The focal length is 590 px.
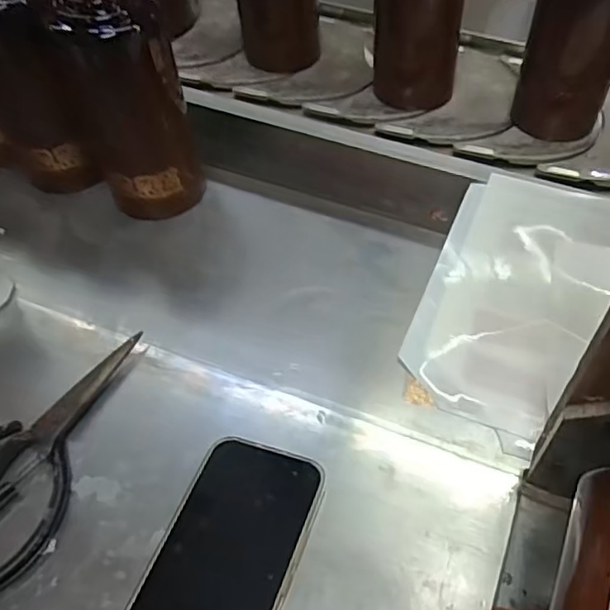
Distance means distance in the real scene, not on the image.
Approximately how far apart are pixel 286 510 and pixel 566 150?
39.4 centimetres

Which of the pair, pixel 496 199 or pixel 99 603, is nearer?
pixel 99 603

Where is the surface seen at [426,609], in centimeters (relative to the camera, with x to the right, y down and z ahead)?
(6.8, 16.9, 31.3)

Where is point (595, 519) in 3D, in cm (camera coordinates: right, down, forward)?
(12.3, 9.0, 23.1)

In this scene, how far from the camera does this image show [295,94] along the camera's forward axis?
0.602m

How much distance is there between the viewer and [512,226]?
46.9 centimetres

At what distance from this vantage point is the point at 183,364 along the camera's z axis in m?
0.438

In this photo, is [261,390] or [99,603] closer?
[99,603]

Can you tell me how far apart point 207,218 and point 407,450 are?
286 mm

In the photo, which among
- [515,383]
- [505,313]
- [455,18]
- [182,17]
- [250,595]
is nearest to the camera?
[250,595]

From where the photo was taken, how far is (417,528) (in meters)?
0.344

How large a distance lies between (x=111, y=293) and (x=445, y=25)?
37.0 cm

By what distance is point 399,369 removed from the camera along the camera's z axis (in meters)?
0.416

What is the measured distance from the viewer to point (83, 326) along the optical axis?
0.460m

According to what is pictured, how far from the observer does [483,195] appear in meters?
0.472

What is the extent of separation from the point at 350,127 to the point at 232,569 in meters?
0.396

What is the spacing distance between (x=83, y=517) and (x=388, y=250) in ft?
0.975

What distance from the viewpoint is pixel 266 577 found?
317 millimetres

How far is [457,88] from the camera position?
0.589 metres

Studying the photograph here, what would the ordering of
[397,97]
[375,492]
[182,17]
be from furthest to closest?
1. [182,17]
2. [397,97]
3. [375,492]

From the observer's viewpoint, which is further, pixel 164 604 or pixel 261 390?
pixel 261 390

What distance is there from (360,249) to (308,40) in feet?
0.848

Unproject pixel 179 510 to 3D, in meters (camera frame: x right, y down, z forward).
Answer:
(-0.072, 0.122, 0.353)
